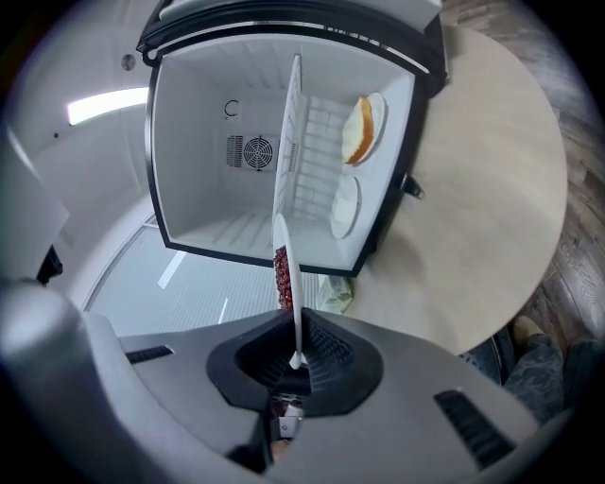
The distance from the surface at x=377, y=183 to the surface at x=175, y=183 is 408 millimeters.
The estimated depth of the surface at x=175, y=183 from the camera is 236 millimeters.
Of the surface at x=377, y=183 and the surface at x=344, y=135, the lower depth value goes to the surface at x=377, y=183.
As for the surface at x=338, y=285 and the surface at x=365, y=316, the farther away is the surface at x=338, y=285.
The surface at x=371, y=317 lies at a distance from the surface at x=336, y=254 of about 161 millimeters.
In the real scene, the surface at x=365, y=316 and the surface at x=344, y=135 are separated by 436 millimeters, point to point.
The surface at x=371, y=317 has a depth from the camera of 269 millimeters.
